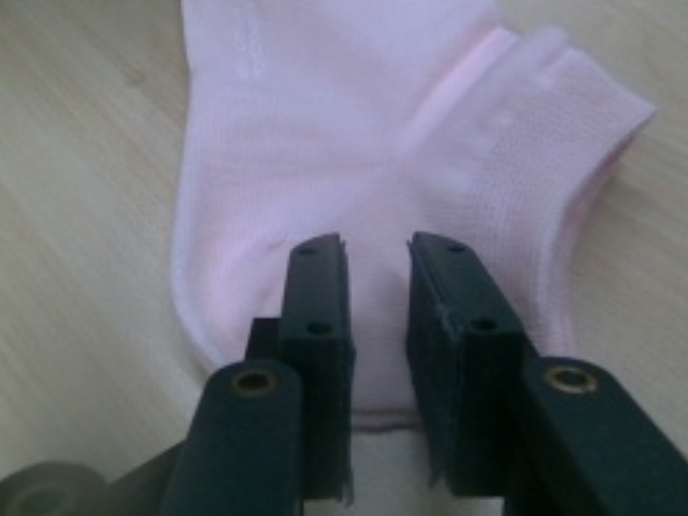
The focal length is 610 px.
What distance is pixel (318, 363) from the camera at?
I'd say 7.3 centimeters.
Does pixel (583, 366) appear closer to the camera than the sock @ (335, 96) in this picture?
Yes.
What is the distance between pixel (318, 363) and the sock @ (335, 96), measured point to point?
It comes to 8.0 centimeters.
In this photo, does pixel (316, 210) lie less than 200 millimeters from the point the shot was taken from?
Yes.
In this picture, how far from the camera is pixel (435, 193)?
10.9 centimeters.
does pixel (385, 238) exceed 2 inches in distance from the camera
Yes.
